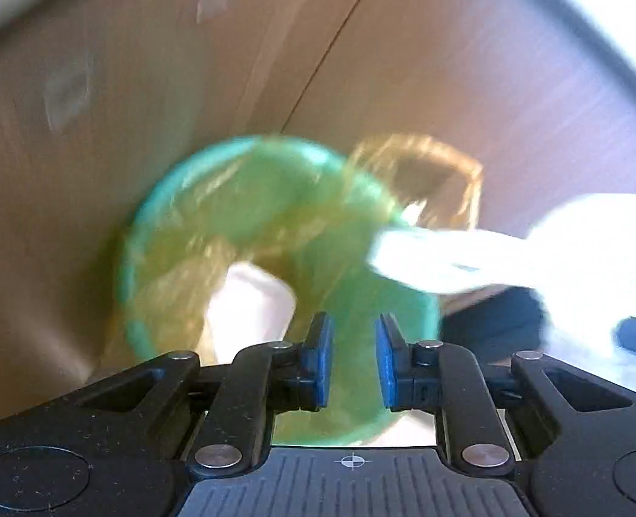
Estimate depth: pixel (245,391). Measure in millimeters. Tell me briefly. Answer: 81 mm.
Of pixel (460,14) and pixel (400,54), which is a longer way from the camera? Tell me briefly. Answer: Pixel (400,54) sits farther back.
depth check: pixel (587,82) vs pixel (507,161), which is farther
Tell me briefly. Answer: That's pixel (507,161).
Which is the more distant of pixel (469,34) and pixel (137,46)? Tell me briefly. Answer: Pixel (469,34) is the more distant one.
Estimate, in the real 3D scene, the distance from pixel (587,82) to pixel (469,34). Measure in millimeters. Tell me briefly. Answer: approx 113 mm
